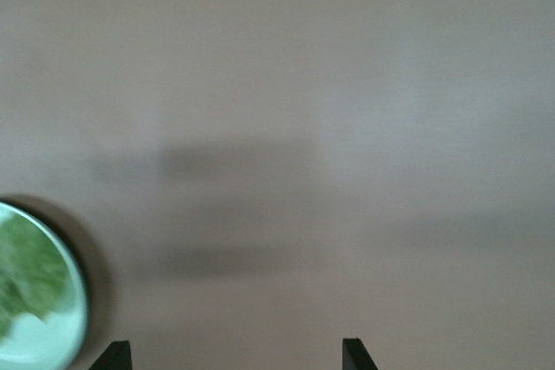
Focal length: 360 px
Prompt: left or right of the gripper, the plate at (40,348)?
(a) left
(b) right
Response: a

Prompt: the green lettuce less than 40 cm from the end effector fingertips
(a) No
(b) Yes
Response: b

Prompt: Would moving the gripper 9 cm in its pointing direction leave it still before the plate at (40,348)?
(a) No
(b) Yes
Response: b

